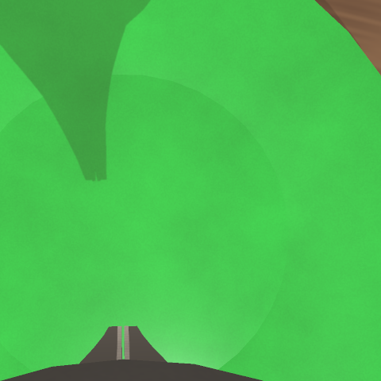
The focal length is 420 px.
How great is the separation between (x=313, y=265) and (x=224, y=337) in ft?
0.17

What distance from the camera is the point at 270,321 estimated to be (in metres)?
0.20

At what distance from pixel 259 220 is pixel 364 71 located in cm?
7.7

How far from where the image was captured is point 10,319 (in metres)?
0.18

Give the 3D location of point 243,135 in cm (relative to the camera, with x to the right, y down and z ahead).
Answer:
(2.4, -2.5, 19.8)

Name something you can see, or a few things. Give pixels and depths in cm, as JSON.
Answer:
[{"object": "plate", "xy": [120, 193], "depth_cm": 19.0}]

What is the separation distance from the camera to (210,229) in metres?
0.20

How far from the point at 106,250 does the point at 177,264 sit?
1.32 inches

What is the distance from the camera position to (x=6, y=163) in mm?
180

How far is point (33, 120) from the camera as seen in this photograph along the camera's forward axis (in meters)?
0.18

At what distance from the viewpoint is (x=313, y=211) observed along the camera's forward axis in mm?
202

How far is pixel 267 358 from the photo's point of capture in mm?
203

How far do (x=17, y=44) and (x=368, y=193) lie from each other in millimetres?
165

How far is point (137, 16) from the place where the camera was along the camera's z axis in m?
0.18

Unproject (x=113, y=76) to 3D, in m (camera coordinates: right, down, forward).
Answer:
(-0.034, -0.051, 0.186)
